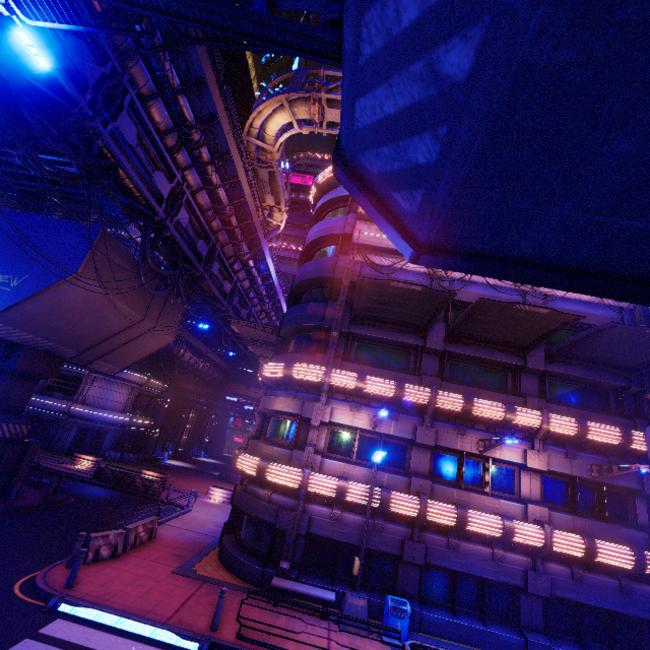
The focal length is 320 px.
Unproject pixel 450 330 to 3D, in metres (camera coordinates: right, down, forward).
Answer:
(6.34, 0.28, 16.42)

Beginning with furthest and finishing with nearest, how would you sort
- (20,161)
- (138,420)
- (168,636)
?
(138,420), (20,161), (168,636)

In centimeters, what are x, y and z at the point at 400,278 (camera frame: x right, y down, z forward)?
(426, -260, 1828)

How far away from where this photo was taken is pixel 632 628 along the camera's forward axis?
13.2m

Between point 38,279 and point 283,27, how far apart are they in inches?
719

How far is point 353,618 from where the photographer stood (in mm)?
9891

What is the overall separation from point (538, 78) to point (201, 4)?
7.31ft

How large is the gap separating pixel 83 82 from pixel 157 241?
680cm

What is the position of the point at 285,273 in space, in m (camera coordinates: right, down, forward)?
(-6.57, -8.62, 54.59)

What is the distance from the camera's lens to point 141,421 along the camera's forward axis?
38.2m

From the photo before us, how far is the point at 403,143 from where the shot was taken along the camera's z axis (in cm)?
189

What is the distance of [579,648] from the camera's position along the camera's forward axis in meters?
12.7

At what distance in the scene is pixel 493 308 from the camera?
13.6 meters

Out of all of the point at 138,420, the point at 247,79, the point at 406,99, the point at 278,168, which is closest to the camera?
the point at 406,99

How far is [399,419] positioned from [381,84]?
1528 centimetres

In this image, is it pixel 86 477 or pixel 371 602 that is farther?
pixel 86 477

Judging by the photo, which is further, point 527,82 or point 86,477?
point 86,477

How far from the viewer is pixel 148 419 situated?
3969 cm

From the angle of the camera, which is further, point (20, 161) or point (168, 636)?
point (20, 161)

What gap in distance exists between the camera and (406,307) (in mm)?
15266

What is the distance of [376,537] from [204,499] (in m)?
18.1

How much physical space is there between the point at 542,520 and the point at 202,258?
21.5 m

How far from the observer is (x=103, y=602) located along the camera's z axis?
10023 millimetres
